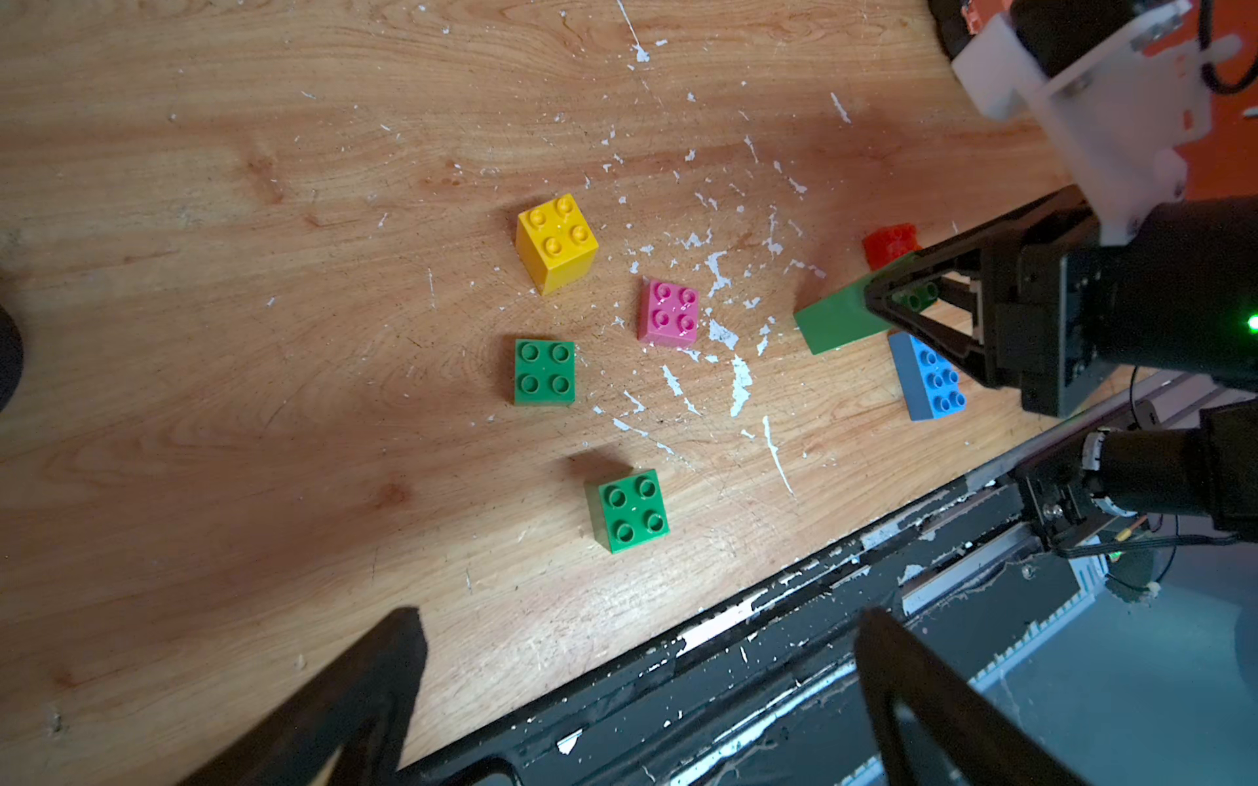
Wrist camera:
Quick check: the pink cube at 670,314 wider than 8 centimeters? No
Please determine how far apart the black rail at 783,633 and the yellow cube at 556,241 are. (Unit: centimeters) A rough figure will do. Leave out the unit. 25
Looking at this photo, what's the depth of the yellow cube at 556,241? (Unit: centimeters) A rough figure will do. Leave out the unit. 23
